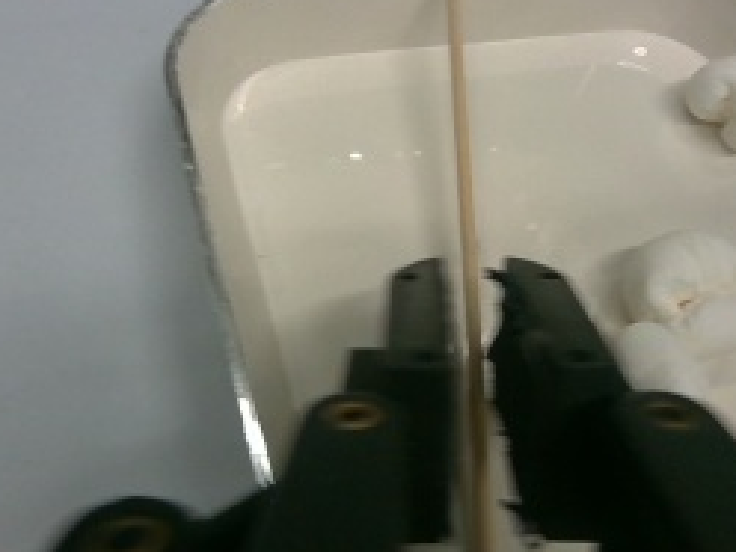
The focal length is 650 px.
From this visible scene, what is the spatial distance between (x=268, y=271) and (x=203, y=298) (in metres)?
0.013

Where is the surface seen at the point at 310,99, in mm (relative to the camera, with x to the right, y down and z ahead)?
(-13, -41, 151)

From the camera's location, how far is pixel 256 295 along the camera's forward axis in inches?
4.68

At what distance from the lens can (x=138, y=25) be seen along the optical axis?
16.2 centimetres

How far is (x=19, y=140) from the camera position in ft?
0.457

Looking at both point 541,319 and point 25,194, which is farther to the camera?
point 25,194

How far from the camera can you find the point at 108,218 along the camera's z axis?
0.429 ft

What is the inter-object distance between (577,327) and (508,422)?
1.5 cm

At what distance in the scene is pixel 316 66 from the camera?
15.7 cm

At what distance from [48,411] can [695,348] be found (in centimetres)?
11.5

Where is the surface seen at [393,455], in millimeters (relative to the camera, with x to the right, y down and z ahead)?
(3, 18, 63)

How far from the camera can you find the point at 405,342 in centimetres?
8.2

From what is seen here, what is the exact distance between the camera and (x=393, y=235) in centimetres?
13.3

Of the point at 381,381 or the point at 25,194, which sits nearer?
the point at 381,381

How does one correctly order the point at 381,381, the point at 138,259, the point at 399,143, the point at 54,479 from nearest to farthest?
1. the point at 381,381
2. the point at 54,479
3. the point at 138,259
4. the point at 399,143

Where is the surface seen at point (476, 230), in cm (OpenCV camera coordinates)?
(2.3, -1.0, 13.6)

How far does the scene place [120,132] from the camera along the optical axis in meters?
0.143

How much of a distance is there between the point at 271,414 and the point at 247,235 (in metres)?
0.039

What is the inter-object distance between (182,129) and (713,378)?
111 millimetres

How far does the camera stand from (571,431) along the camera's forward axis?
0.071 metres

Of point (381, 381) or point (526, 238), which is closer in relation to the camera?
point (381, 381)

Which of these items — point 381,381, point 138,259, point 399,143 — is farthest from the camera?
point 399,143

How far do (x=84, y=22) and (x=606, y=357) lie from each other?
14.7 centimetres
